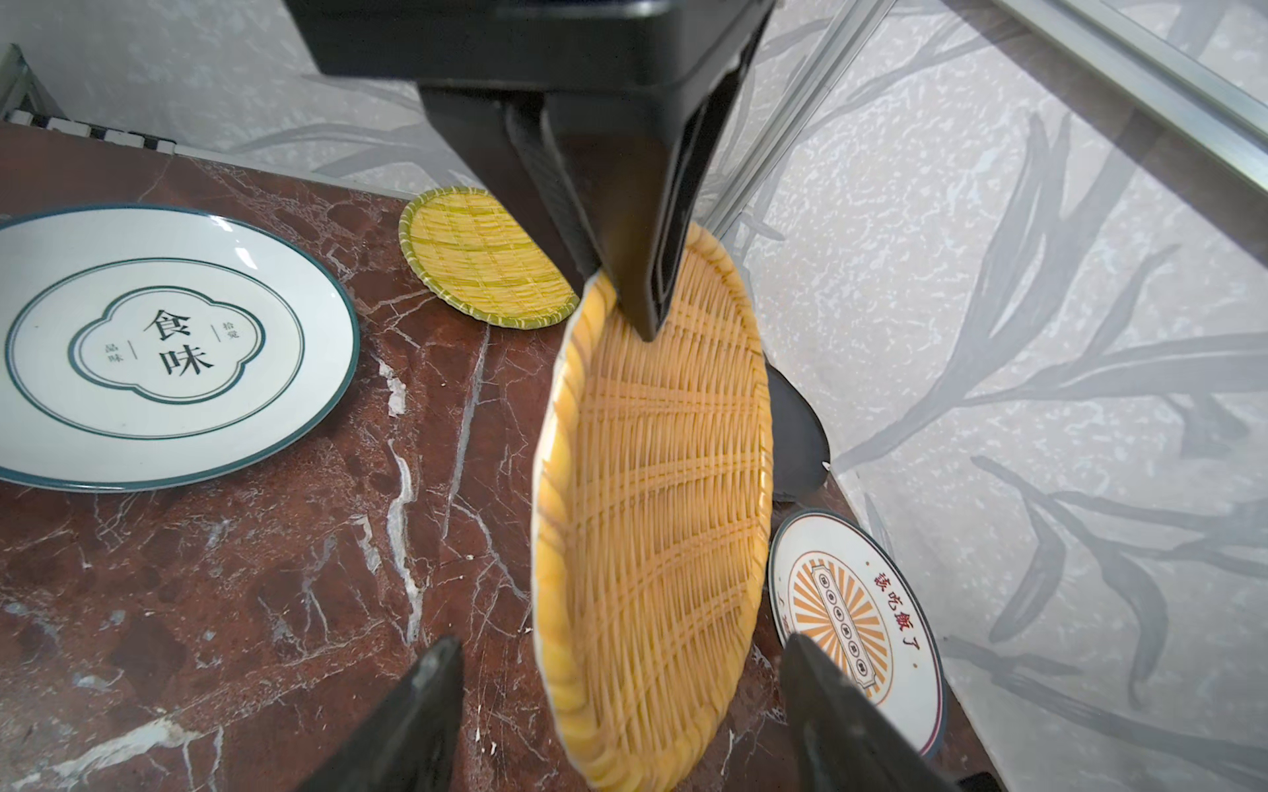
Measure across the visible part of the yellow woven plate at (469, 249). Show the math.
Real size ≈ 17.2 cm
Opposite edges: (419, 196), (538, 327)
Size in pixels = √((538 − 419)² + (327 − 196)²) = 177 px
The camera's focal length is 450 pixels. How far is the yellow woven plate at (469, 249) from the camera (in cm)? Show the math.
Depth = focal length × real size / size in pixels = 450 × 17.2 / 177 = 43.7 cm
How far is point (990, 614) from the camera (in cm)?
44.9
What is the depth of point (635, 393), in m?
0.15
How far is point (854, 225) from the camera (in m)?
0.55
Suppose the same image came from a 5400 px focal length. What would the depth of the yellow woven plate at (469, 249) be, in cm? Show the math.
Depth = focal length × real size / size in pixels = 5400 × 17.2 / 177 = 524.7 cm
